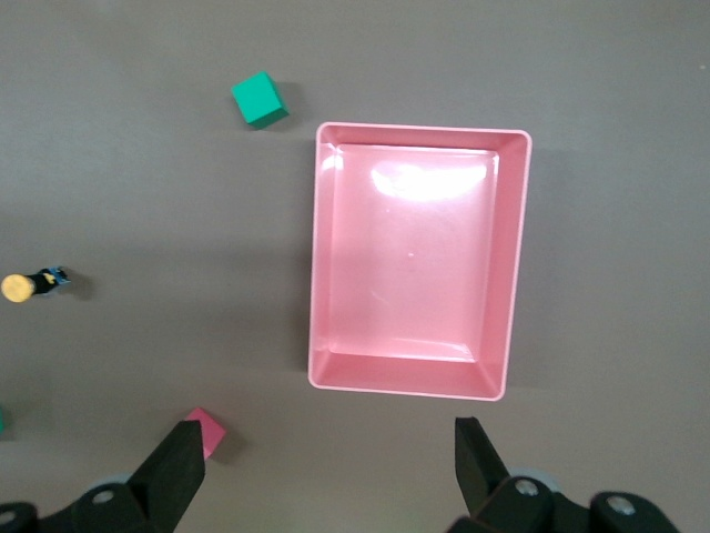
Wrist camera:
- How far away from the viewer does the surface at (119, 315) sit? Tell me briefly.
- 64.6 centimetres.
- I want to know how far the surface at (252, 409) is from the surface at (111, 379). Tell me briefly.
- Straight line: 22.7 centimetres.
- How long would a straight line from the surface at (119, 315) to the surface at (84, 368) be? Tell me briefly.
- I get 10.7 centimetres.
